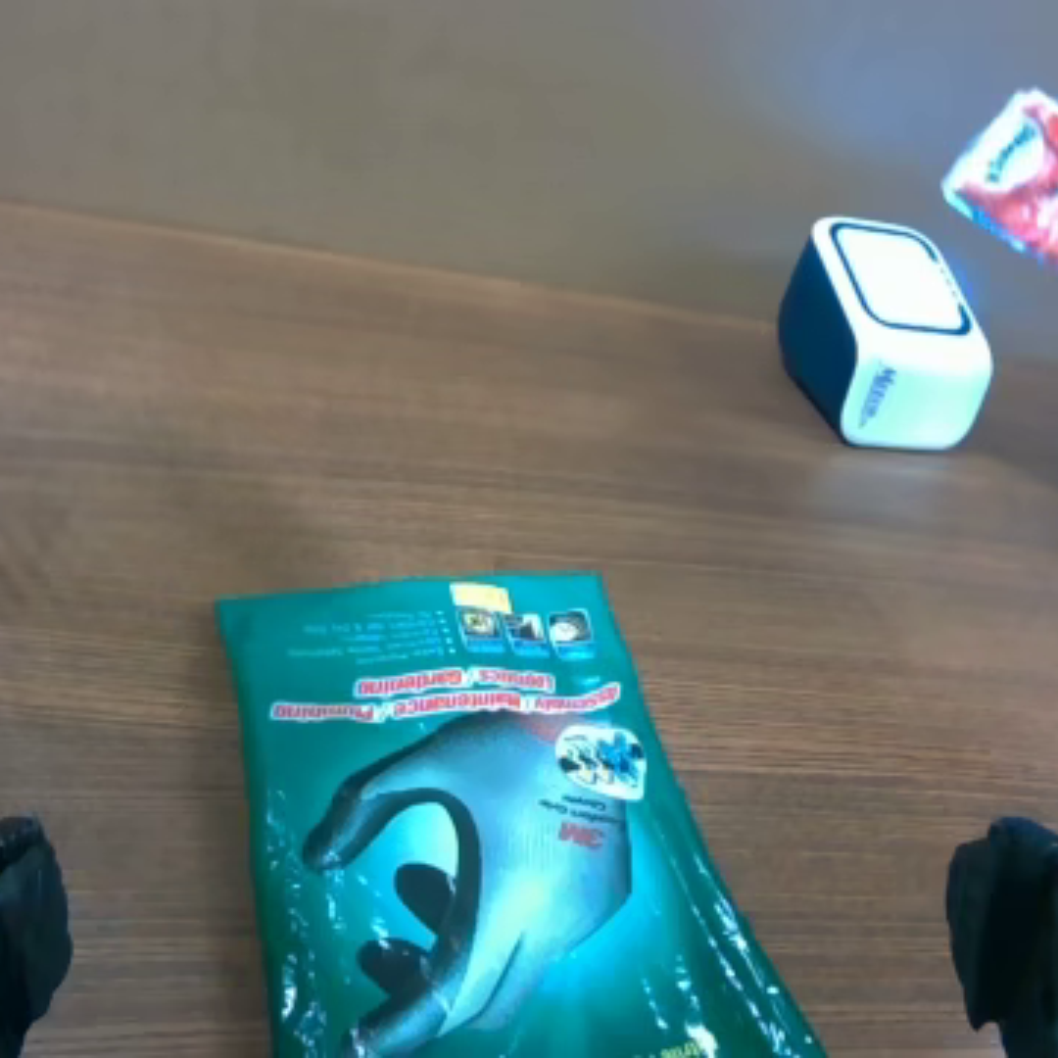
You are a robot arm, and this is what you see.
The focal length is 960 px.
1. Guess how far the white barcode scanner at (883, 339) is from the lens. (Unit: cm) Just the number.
50.4
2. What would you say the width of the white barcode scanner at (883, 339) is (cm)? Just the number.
11.1
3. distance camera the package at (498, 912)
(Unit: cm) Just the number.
24.6
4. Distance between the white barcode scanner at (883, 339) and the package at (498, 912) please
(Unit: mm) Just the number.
382
